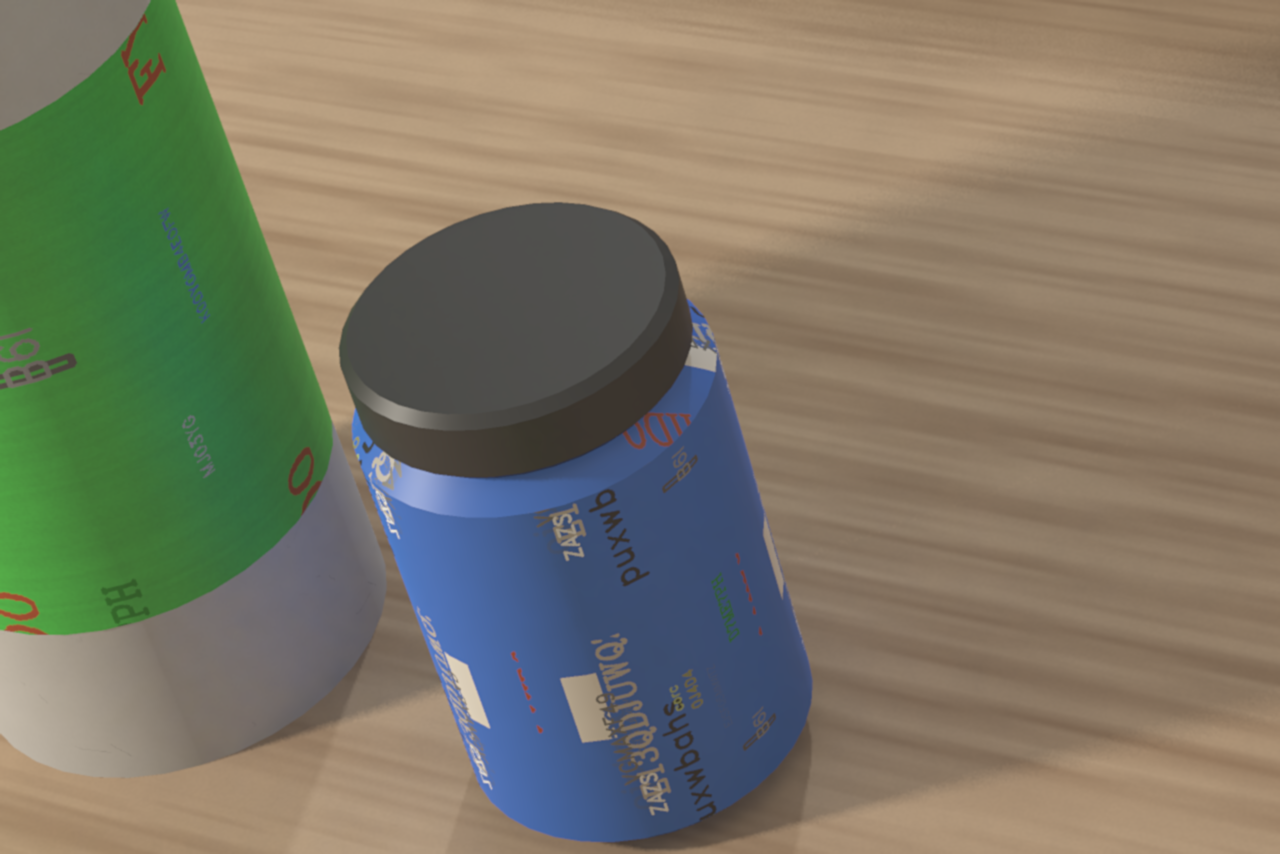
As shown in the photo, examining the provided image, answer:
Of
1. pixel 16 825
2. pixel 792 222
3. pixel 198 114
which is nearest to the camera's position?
pixel 198 114

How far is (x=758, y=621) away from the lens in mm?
768

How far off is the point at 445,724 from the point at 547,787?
0.055m

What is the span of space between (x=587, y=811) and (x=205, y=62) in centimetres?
31.7

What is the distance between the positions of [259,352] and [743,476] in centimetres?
10.4

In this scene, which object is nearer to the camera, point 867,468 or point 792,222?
point 867,468

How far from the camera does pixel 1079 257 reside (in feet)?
2.918

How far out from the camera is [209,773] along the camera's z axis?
32.69 inches

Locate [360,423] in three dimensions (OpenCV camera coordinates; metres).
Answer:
(-0.051, -0.001, 0.754)

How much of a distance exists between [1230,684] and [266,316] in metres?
0.197

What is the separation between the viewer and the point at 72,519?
0.790 m

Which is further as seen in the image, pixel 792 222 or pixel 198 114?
pixel 792 222

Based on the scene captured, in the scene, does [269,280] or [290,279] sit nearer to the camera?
[269,280]

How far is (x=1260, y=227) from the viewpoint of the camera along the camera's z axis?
2.895ft

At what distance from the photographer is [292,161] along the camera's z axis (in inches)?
38.90

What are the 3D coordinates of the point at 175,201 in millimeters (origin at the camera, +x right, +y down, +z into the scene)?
(-86, -42, 770)

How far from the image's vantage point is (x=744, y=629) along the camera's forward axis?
0.765 meters

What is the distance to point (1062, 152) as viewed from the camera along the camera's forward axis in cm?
91.9

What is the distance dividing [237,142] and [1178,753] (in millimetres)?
328

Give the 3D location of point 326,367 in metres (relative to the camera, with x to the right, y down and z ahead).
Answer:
(-0.070, -0.013, 0.923)

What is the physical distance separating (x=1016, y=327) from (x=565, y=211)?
0.497 feet

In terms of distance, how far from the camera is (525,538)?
73.1 centimetres

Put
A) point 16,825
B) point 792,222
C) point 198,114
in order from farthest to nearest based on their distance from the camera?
1. point 792,222
2. point 16,825
3. point 198,114
